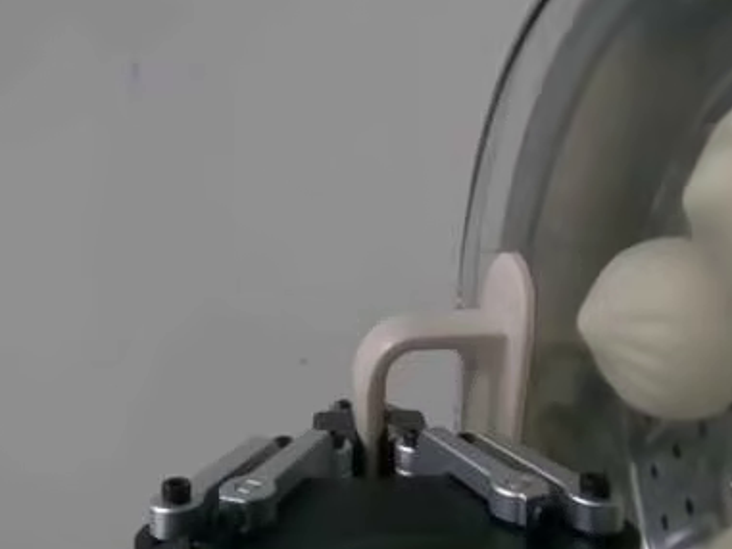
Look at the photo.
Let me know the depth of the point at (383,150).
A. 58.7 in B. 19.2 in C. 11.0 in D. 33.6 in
B.

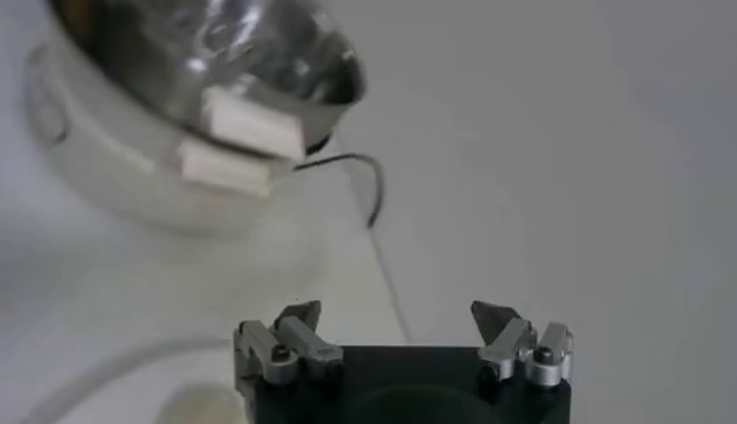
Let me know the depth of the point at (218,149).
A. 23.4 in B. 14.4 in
B.

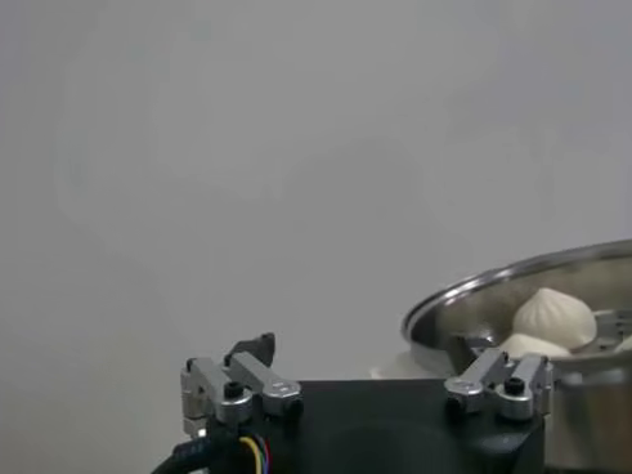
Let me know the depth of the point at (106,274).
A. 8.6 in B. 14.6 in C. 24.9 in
C.

